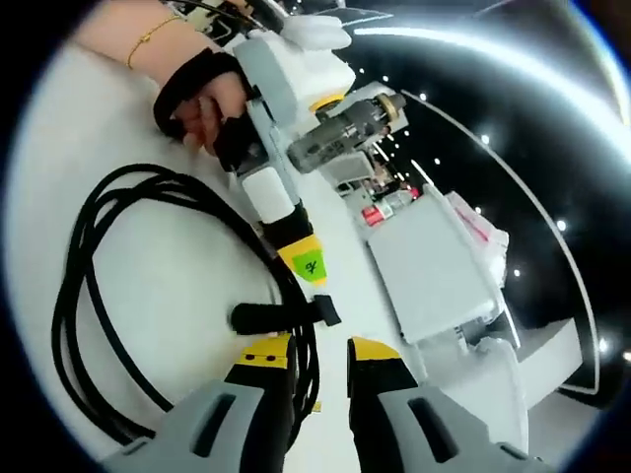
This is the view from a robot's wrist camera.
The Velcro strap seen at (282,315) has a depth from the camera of 5.1 in.
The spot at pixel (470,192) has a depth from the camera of 143.3 in.
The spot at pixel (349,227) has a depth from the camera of 21.5 in.
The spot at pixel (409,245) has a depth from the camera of 21.9 in.
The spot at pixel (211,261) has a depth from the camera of 4.4 in.
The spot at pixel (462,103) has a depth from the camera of 92.5 in.
